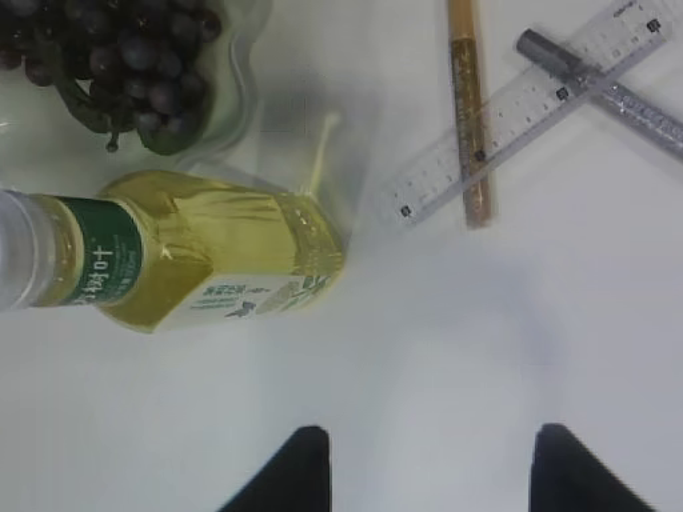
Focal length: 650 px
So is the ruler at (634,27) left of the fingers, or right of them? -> right
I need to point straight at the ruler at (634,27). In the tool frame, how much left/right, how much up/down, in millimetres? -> 99 right, 80 up
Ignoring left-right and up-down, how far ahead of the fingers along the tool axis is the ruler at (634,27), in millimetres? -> 239
